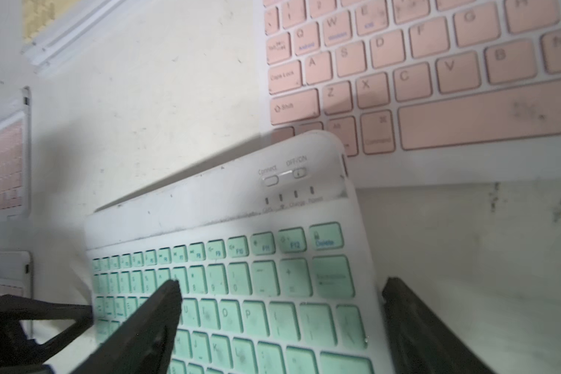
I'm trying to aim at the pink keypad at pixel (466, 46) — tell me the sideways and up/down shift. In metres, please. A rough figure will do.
right: 0.08 m / up: 0.08 m
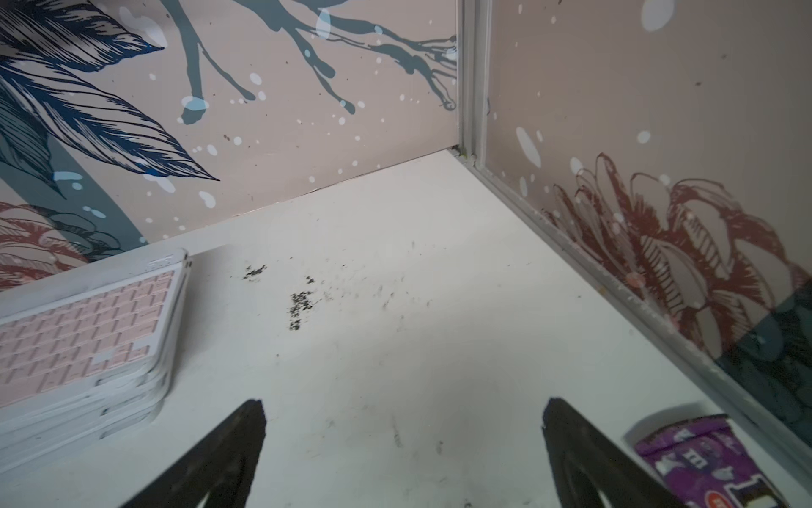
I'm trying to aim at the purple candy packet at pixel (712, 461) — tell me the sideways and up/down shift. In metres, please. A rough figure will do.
right: 0.19 m / down: 0.10 m
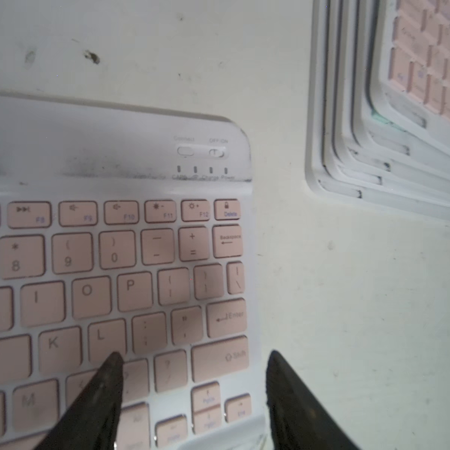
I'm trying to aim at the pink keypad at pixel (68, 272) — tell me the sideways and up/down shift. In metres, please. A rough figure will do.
left: 0.05 m / up: 0.03 m
